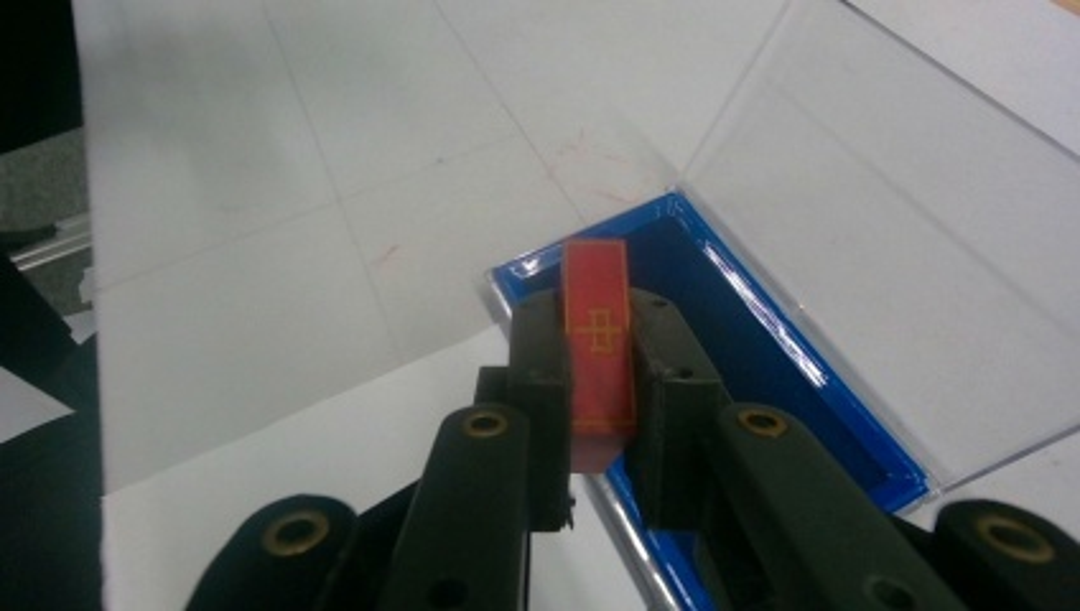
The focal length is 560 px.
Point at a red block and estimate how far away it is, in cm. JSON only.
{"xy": [594, 258], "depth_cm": 9.9}
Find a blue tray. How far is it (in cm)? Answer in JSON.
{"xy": [775, 370], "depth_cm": 18.1}
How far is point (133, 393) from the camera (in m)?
0.206
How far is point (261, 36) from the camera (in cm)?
31.6
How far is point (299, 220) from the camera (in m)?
0.245
